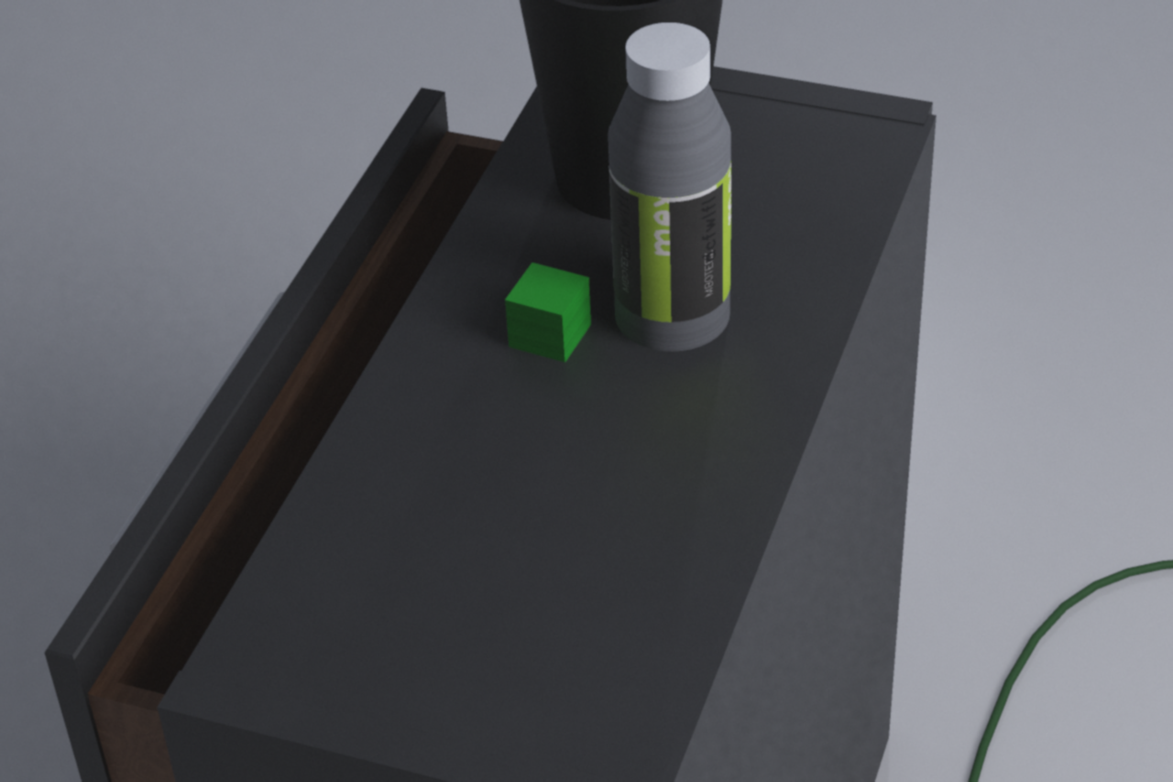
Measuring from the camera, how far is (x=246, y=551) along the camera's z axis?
3.109ft

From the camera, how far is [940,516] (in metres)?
1.432

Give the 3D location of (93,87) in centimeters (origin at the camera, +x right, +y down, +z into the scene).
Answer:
(-37.3, -23.0, 179.8)

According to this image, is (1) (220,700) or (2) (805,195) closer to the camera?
(1) (220,700)

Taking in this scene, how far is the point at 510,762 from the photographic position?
772 millimetres

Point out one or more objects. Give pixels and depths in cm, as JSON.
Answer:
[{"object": "block", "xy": [548, 312], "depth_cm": 90.1}]

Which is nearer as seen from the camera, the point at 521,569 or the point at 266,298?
the point at 521,569

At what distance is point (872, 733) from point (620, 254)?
1.409ft

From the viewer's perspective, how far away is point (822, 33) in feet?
5.954

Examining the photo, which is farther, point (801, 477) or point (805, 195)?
point (805, 195)

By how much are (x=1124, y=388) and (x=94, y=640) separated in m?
0.842

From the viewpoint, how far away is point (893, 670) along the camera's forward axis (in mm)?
1266

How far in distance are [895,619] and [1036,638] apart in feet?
0.501

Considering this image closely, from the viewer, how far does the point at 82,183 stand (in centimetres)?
170.9

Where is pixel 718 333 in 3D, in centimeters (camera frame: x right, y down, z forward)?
(5.1, -2.2, 92.3)

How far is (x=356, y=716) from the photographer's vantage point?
788 millimetres

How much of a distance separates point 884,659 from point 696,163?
1.444ft

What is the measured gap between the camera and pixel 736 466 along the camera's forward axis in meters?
0.870
